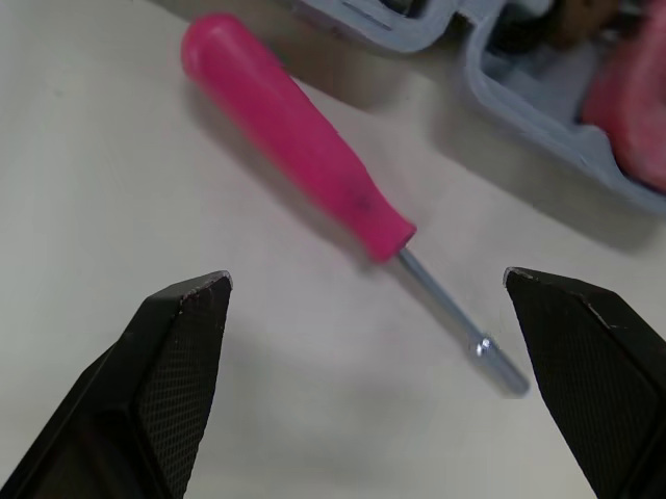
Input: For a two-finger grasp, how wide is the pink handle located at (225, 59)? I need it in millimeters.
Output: 18 mm
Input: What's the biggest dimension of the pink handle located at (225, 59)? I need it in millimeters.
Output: 83 mm
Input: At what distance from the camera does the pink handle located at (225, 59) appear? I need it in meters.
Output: 0.104 m
